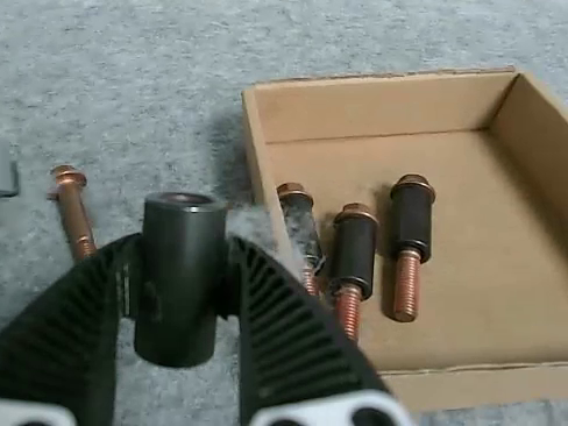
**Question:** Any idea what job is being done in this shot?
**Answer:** It looks like sleeves are being fitted onto bolts and the finished pieces put in a box.

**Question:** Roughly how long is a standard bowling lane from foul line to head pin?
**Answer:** It's 60 feet, or about 18.3 m.

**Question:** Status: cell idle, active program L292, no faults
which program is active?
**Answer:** L292

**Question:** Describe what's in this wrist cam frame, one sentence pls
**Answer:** A black gripper holds a dark hollow sleeve, with a loose copper-coloured bolt to the left and an open cardboard box on the right containing three similar bolts fitted with black sleeves.

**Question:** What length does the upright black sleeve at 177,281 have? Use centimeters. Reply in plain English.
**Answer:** It comes to about 3.9 cm.

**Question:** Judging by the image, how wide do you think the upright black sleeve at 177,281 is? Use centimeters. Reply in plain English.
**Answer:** Around 1.9 cm, I'd say.

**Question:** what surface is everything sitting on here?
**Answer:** It's a mottled grey surface that looks like carpet or felt.

